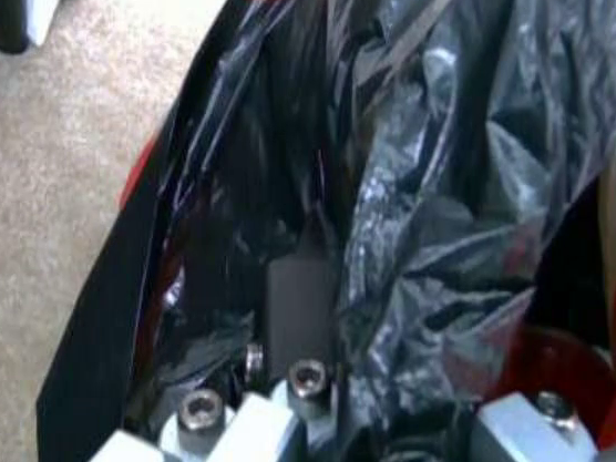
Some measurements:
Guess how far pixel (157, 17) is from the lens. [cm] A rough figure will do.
52 centimeters
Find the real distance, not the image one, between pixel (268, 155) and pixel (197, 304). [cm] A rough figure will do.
3 centimeters
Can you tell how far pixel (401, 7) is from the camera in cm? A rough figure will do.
11 centimeters
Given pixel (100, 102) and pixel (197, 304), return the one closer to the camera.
pixel (197, 304)
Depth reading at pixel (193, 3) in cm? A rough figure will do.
55 centimeters
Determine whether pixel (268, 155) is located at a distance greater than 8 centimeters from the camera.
yes
